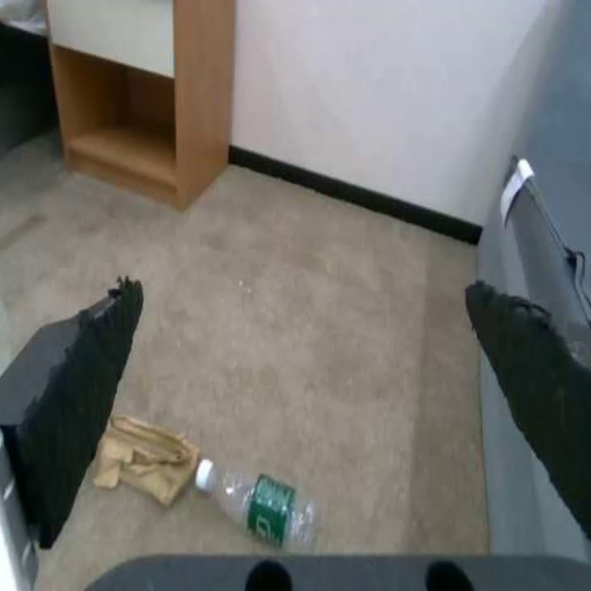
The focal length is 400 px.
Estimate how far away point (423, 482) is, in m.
0.663
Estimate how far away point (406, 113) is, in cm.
113.2
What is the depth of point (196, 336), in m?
0.820
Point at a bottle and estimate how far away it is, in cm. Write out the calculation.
Location: (261, 503)
Endpoints: (197, 473), (314, 532)
Apparent span = √((314 − 197)² + (532 − 473)²) = 131 px
Physical span ≈ 18.4 cm
Depth = focal length × physical span ÷ apparent span = 400 × 18.4 ÷ 131 = 56.2 cm
